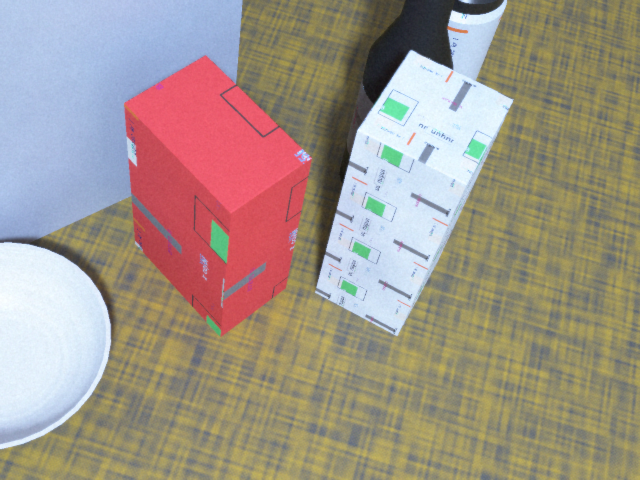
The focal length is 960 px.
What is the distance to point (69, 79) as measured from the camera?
59.6cm

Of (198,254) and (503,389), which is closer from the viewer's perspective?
(198,254)

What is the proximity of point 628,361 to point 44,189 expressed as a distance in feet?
1.461

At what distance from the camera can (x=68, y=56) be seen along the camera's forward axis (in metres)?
0.579

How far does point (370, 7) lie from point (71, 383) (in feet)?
1.436

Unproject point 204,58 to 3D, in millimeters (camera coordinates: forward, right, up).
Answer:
(603, -72, 113)

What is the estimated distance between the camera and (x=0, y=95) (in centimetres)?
57.1

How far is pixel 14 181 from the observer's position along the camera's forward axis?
0.644 metres

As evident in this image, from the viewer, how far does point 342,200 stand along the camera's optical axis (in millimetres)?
610

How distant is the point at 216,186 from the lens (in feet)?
1.823

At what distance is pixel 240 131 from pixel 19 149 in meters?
0.152

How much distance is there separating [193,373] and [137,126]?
189 mm

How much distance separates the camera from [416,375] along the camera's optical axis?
0.697 metres

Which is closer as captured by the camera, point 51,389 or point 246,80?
point 51,389

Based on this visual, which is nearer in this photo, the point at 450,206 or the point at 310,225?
the point at 450,206

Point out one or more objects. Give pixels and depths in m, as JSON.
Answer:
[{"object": "box", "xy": [214, 192], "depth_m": 0.553}]

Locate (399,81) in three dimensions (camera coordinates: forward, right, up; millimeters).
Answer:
(570, 47, 94)

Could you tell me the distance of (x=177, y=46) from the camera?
63.2 cm
